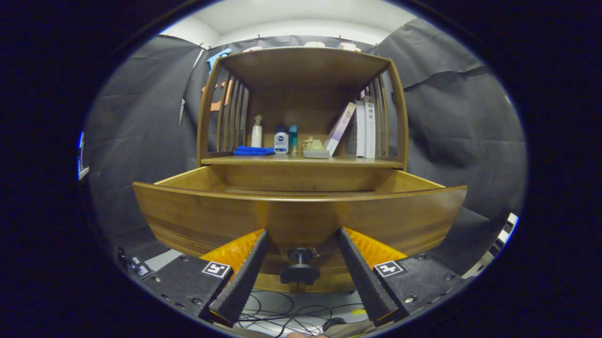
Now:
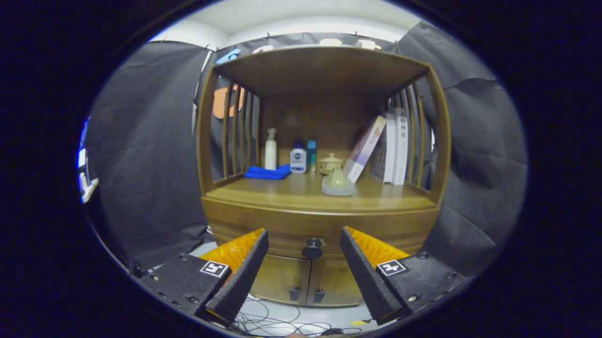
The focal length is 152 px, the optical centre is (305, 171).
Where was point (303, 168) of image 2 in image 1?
[286, 149]
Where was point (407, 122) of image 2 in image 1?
[373, 107]
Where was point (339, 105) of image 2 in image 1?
[318, 97]
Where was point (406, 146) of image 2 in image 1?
[373, 125]
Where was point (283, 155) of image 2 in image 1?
[267, 139]
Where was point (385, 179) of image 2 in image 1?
[358, 153]
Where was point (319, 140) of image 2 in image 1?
[299, 125]
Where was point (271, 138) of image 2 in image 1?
[257, 123]
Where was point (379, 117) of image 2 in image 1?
[350, 103]
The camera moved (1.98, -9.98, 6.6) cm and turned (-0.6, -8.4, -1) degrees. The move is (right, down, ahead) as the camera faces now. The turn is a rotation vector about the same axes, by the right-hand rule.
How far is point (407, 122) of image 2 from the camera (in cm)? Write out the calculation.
Match in image 1: (373, 107)
Lens distortion: too large to triangulate
Depth by eye ≈ 34.7 cm
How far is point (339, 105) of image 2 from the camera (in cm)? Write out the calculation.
Match in image 1: (318, 97)
Lens distortion: too large to triangulate
Depth by eye ≈ 52.8 cm
